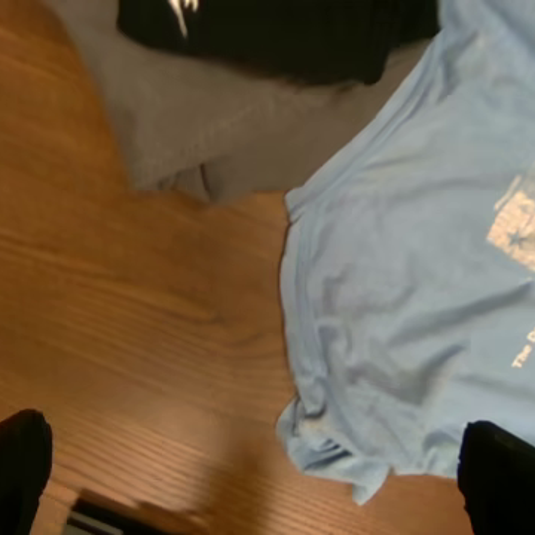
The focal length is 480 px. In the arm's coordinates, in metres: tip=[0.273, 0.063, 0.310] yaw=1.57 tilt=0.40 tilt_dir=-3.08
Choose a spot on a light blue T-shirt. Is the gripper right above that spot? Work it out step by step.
Light blue T-shirt: pixel (506, 272)
Where the gripper would land: (266, 288)
Gap right in the picture: about 0.202 m
Gap up in the picture: about 0.017 m
Picture right, in the arm's axes = (cos(yaw), sin(yaw)) = (cos(1.57), sin(1.57)) = (0.001, 1.000)
Picture up, in the arm's axes = (-sin(yaw), cos(yaw)) = (-1.000, 0.001)
Move = gap right * picture right + gap up * picture up = 0.202 * (0.001, 1.000) + 0.017 * (-1.000, 0.001) = (-0.017, 0.202) m
Goal = tip + move = (0.273, 0.063) + (-0.017, 0.202) = (0.256, 0.265) m
Distance to move = sqrt((-0.017)^2 + 0.202^2) = 0.203 m
Lined up (within 0.02 m)? 0.203 >= 0.02, so no
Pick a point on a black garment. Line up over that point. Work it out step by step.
Black garment: pixel (321, 42)
Where the gripper would land: (266, 288)
Gap right in the picture: about 0.031 m
Gap up in the picture: about 0.157 m
Picture right, in the arm's axes = (cos(yaw), sin(yaw)) = (cos(1.57), sin(1.57)) = (0.001, 1.000)
Picture up, in the arm's axes = (-sin(yaw), cos(yaw)) = (-1.000, 0.001)
Move = gap right * picture right + gap up * picture up = 0.031 * (0.001, 1.000) + 0.157 * (-1.000, 0.001) = (-0.157, 0.031) m
Goal = tip + move = (0.273, 0.063) + (-0.157, 0.031) = (0.116, 0.094) m
Distance to move = sqrt((-0.157)^2 + 0.031^2) = 0.160 m
Lined up before the move (within 0.02 m)? 0.160 >= 0.02, so no
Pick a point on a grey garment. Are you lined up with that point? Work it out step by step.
Grey garment: pixel (229, 133)
Where the gripper would land: (266, 288)
Gap right in the picture: about -0.026 m
Gap up in the picture: about 0.112 m
Picture right, in the arm's axes = (cos(yaw), sin(yaw)) = (cos(1.57), sin(1.57)) = (0.001, 1.000)
Picture up, in the arm's axes = (-sin(yaw), cos(yaw)) = (-1.000, 0.001)
Move = gap right * picture right + gap up * picture up = -0.026 * (0.001, 1.000) + 0.112 * (-1.000, 0.001) = (-0.112, -0.026) m
Goal = tip + move = (0.273, 0.063) + (-0.112, -0.026) = (0.161, 0.037) m
Distance to move = sqrt((-0.112)^2 + (-0.026)^2) = 0.115 m
Lined up (within 0.02 m)? 0.115 >= 0.02, so no
